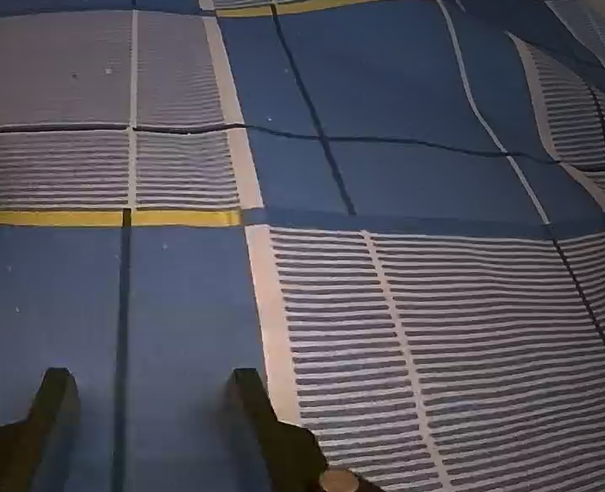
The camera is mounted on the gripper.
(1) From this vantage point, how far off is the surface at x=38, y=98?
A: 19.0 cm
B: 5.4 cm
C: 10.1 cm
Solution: A
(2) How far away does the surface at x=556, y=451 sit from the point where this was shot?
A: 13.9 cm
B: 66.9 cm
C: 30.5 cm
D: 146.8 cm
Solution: A
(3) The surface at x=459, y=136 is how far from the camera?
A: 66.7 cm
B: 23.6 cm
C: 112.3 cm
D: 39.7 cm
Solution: B
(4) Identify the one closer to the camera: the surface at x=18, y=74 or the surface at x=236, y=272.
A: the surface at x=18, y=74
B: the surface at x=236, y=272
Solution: B
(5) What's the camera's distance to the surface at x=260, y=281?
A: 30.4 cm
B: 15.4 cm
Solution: B
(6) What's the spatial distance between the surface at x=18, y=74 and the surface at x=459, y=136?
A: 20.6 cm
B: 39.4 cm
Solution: A
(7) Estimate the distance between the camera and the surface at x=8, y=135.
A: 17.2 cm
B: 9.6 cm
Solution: A
